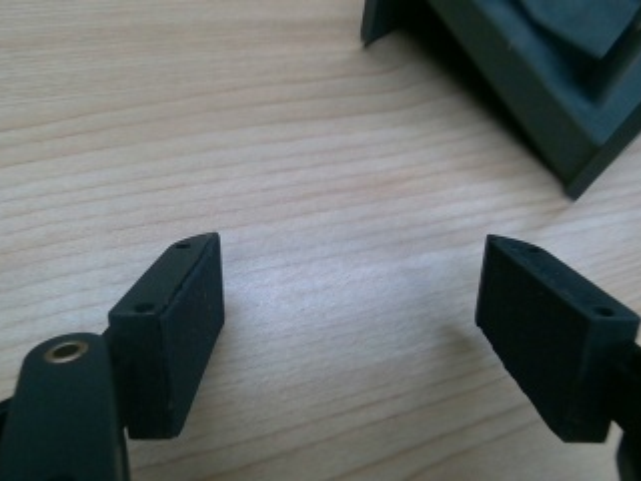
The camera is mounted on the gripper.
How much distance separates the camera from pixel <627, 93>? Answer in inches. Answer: About 4.7 inches
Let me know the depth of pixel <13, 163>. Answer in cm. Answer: About 12.5 centimeters
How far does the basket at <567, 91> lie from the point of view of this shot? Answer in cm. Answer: About 12.6 centimeters
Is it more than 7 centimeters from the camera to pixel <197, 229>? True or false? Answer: True
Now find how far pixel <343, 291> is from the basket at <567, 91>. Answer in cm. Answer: About 8.7 centimeters
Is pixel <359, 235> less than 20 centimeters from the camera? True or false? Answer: True
